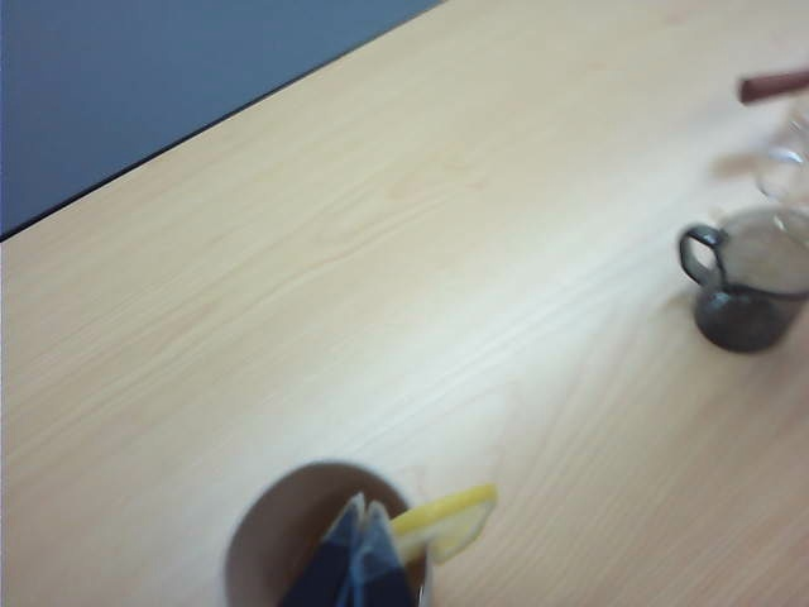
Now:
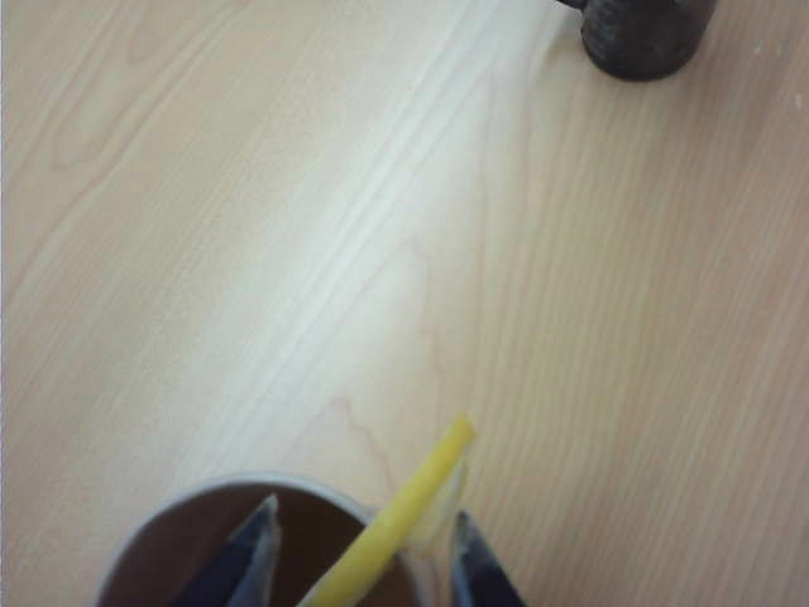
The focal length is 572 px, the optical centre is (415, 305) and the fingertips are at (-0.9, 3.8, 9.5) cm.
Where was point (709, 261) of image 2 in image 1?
[721, 495]
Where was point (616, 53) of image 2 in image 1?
[711, 323]
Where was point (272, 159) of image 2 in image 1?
[444, 294]
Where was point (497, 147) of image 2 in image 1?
[601, 349]
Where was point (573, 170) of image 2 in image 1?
[648, 387]
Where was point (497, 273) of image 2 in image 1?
[563, 434]
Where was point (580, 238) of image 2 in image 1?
[633, 436]
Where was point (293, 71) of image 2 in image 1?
[485, 243]
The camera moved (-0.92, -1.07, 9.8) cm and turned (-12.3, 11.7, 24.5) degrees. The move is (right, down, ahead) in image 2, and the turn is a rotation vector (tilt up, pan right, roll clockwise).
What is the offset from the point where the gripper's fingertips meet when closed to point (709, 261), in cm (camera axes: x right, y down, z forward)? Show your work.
Same point in image 1: (721, 495)
Lens distortion: small
Corrected for the turn = (721, 495) rotated by (12.3, -11.7, -24.5) degrees = (601, 255)
Shift in x = 601 − 709 = -108 px
Pixels from centre = 601 − 415 = 186 px
Depth = (focal length × move right − pixels from centre × move ahead) ÷ shift = (572 × (-0.92) − 186 × 9.8) ÷ (-108) = (-526.24 − 1822.8) ÷ (-108) = -2349.04 ÷ (-108) = 21.8 cm
Right of the camera = (x − centre x) × depth ÷ focal length = (709 − 415) × 21.8 ÷ 572 = 11.2 cm
Down from the camera = (y − centre y) × depth ÷ focal length = (261 − 305) × 21.8 ÷ 572 = -1.7 cm
Offset = (right, down, depth) − fingertips = (11.2, -1.7, 21.8) − (-0.9, 3.8, 9.5) = (12.1, -5.5, 12.3) cm
Between the fingers? no
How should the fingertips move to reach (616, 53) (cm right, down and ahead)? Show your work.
Same point in image 1: (711, 323)
Lens distortion: small
Corrected for the turn = (711, 323) rotated by (12.3, -11.7, -24.5) degrees = (543, 109)
Shift in x = 543 − 616 = -73 px
Pixels from centre = 543 − 415 = 128 px
Depth = (focal length × move right − pixels from centre × move ahead) ÷ shift = (572 × (-0.92) − 128 × 9.8) ÷ (-73) = (-526.24 − 1254.4) ÷ (-73) = -1780.64 ÷ (-73) = 24.4 cm
Right of the camera ≈ 8.5 cm
Down from the camera ≈ -10.6 cm
Offset = (right, down, depth) − fingertips = (8.5, -10.6, 24.4) − (-0.9, 3.8, 9.5) = (9.4, -14.4, 14.9) cm
Between the fingers? no
